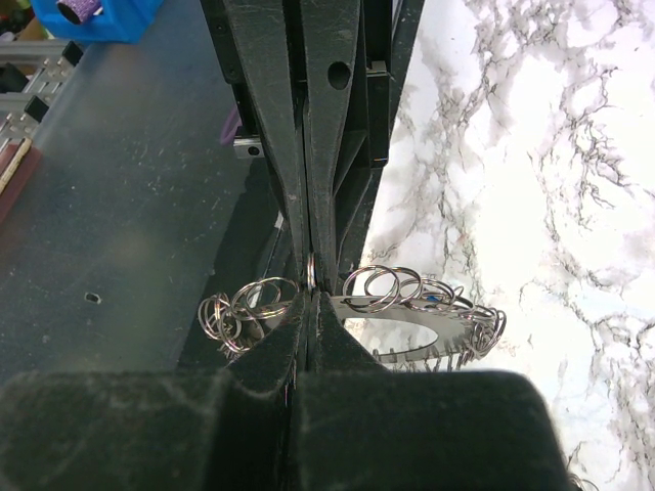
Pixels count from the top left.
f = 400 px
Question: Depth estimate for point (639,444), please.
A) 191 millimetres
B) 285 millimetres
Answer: B

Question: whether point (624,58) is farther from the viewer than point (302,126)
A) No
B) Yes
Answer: B

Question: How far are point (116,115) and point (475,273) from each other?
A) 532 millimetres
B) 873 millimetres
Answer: A

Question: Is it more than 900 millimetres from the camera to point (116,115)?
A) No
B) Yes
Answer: A

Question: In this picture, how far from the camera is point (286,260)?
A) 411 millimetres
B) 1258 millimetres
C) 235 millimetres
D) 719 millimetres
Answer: A

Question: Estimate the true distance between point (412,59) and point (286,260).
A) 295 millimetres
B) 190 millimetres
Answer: A

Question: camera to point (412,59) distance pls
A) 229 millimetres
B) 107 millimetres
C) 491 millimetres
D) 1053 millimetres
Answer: C

